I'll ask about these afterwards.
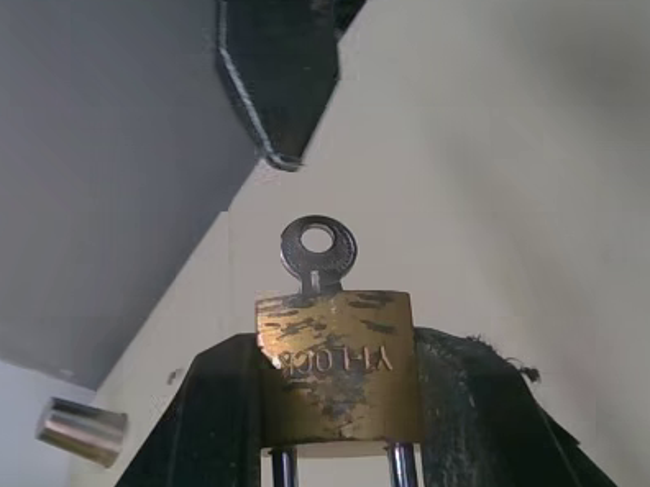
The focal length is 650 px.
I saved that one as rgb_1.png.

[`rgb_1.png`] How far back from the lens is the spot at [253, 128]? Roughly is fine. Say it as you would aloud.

Thirteen centimetres.

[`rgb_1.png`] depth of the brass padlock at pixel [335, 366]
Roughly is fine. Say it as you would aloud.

Nine centimetres.

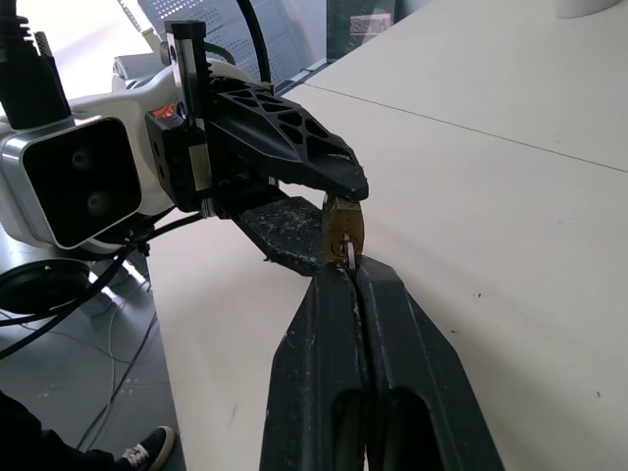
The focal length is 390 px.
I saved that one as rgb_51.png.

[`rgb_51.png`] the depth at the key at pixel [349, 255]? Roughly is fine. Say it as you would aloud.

Nine centimetres.

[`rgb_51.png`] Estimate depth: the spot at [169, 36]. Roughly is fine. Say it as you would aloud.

Thirteen centimetres.

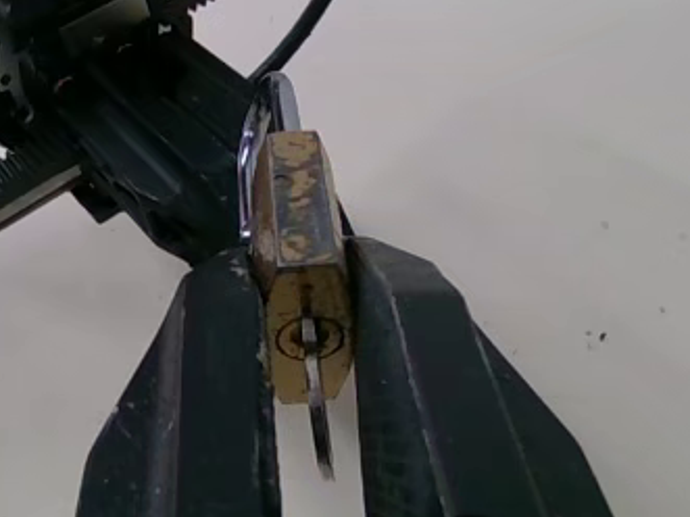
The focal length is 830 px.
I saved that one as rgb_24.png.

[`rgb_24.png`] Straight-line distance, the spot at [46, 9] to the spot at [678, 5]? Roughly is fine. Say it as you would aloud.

Twenty-six centimetres.

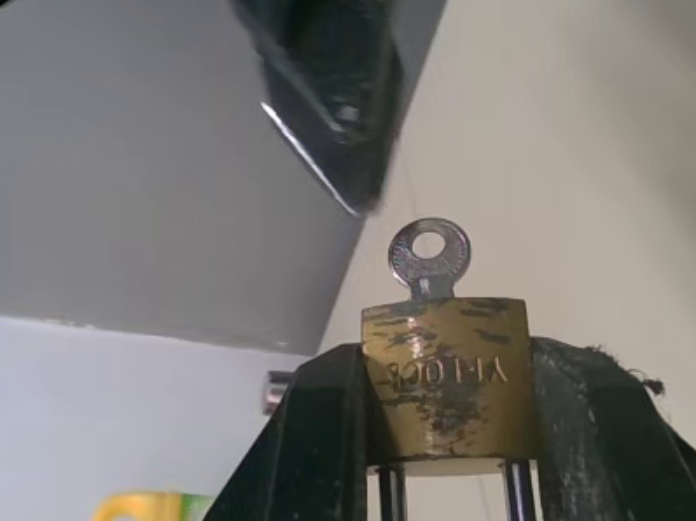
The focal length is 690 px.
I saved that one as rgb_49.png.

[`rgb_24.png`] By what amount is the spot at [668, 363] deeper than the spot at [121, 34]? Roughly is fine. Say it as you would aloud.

Seven centimetres.

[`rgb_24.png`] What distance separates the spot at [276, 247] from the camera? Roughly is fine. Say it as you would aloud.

Nine centimetres.

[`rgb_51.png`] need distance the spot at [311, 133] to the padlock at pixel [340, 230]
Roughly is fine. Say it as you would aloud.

Three centimetres.

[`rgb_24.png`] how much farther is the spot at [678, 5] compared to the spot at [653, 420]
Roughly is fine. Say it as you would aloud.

Eleven centimetres.

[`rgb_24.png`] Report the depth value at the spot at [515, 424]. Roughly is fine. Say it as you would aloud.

Seven centimetres.

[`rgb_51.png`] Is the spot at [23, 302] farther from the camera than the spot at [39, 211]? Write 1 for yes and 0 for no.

1

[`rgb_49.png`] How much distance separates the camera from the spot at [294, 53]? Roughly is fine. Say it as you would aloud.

Nine centimetres.

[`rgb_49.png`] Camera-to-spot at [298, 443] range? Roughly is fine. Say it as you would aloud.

Seven centimetres.

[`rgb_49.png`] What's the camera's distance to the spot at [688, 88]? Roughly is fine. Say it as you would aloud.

Twenty-four centimetres.

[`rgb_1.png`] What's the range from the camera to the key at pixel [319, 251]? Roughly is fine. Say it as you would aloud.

Eleven centimetres.

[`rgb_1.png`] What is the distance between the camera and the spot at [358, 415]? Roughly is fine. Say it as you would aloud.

Nine centimetres.

